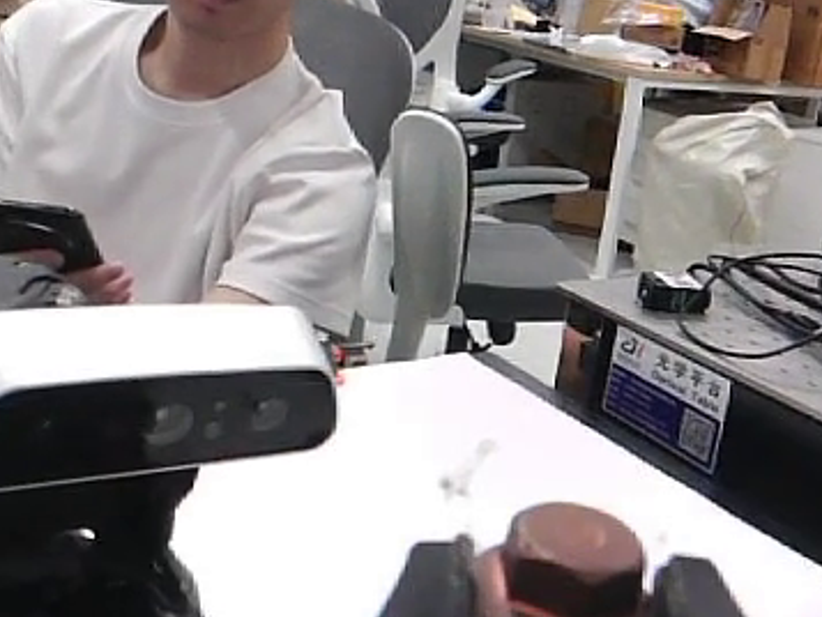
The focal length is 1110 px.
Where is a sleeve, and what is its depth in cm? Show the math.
Location: (300, 242)
Edges: (252, 204), (367, 247)
Size in pixels = sqrt((367 - 252)^2 + (247 - 204)^2) = 123 px
Real size: about 10.6 cm
Distance = focal length * real size / size in pixels = 1110 * 10.6 / 123 = 95.7 cm
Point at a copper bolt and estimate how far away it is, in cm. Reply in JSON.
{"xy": [560, 588], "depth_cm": 11.2}
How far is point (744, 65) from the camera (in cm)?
339.4
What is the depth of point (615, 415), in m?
0.842
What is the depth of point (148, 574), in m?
0.222
